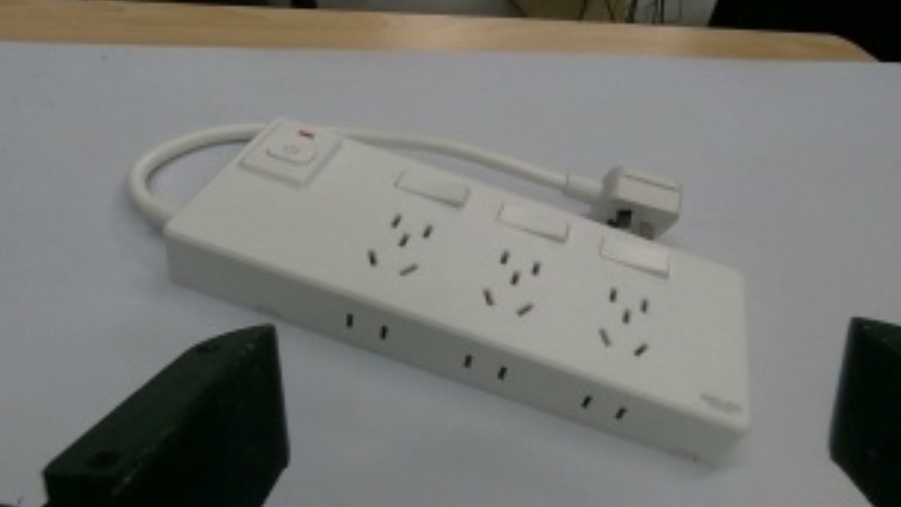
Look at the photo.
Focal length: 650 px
### If the plug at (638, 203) is handed over to where the white power strip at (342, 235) sits, which way does it travel in the image, right or left?
Left

### If a vertical crop line were drawn between the plug and the white power strip, which side, right or left, should you keep to retain the plug?
Right

